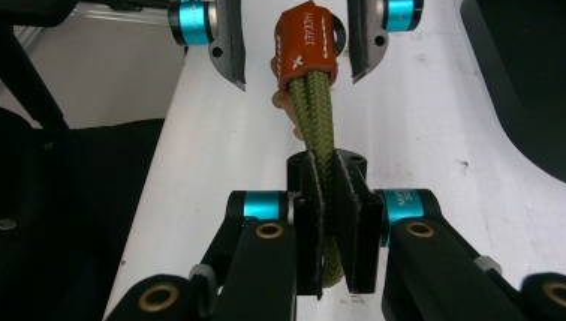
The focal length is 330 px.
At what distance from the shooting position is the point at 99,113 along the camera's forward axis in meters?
1.119

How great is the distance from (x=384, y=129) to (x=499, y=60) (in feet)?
0.416

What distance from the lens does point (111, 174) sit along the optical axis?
1.405 ft

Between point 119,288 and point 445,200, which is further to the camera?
point 445,200

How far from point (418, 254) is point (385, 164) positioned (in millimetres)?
216

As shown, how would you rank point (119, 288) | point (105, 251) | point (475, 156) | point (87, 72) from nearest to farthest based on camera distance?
point (119, 288) < point (475, 156) < point (105, 251) < point (87, 72)

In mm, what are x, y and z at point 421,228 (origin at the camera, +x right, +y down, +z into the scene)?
(29, 14, 68)

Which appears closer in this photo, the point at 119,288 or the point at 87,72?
the point at 119,288

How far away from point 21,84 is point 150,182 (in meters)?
0.417

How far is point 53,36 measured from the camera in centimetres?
131.7

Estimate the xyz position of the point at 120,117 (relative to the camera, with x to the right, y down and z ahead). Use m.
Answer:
(-0.547, -0.144, 1.109)

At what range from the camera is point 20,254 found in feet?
1.043

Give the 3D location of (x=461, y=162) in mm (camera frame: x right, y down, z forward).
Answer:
(150, 2, 268)

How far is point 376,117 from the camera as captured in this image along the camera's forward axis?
29.4cm

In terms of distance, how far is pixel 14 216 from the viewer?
0.329 metres

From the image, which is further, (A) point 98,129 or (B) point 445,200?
(A) point 98,129

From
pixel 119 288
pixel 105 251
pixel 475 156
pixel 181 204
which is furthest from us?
pixel 105 251

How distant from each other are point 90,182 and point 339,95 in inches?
13.10

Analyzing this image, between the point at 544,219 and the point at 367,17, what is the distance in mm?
233

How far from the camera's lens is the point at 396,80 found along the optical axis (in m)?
0.319

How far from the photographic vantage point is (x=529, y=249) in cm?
22.9

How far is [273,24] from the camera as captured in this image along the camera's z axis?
364 millimetres

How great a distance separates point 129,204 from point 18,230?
0.378 feet
